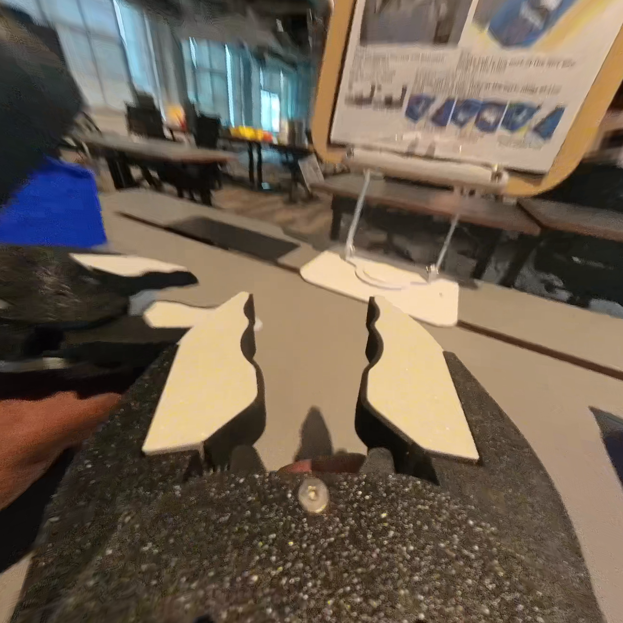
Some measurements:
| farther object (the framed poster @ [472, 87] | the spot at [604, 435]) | framed poster @ [472, 87] |
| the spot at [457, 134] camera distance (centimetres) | 33.3 |
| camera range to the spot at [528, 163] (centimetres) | 31.3 |
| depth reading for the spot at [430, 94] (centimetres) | 33.2 |
